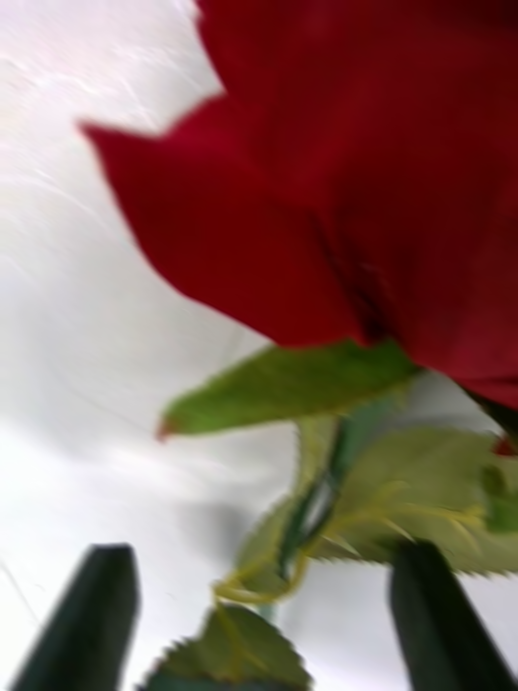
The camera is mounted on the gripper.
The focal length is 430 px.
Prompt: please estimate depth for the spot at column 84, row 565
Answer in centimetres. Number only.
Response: 9.7

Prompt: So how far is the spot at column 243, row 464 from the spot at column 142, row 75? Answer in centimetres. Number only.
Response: 9.1

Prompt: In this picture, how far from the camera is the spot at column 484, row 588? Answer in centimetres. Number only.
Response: 11.6

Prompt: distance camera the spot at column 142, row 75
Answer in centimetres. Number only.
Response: 7.6

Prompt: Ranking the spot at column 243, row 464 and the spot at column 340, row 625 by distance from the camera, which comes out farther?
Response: spot at column 340, row 625

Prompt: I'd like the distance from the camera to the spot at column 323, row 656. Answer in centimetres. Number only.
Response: 14.6

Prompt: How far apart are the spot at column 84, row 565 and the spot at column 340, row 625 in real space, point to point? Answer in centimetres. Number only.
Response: 8.8

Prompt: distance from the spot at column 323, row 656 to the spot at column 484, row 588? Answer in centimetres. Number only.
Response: 6.4

